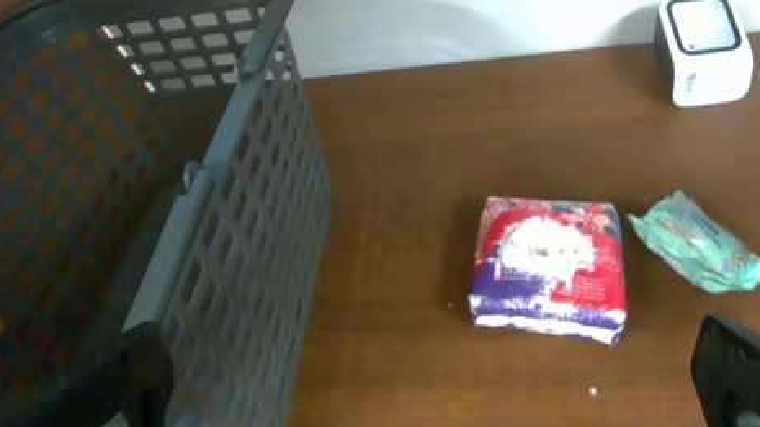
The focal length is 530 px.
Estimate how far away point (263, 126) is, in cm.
40.8
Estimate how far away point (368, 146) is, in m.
0.697
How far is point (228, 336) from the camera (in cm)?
34.5
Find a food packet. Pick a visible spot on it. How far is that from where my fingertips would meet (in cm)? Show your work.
Where the fingertips would meet: pixel (430, 350), depth ≈ 9.5 cm
Food packet: pixel (701, 251), depth ≈ 47.5 cm
Ahead = object depth − fingertip depth = 47.5 − 9.5 = 38.0 cm
Right of the fingertips ≈ 24.0 cm
Down from the fingertips ≈ 4.6 cm
Distance = √(ahead² + right² + down²) = √(38.0² + 24.0² + 4.6²) = 45.2 cm
